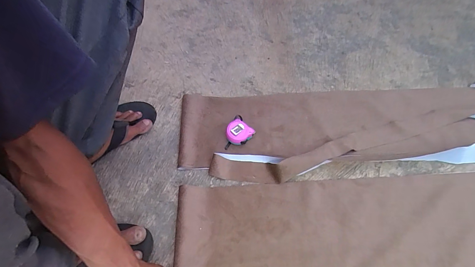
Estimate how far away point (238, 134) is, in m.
0.613
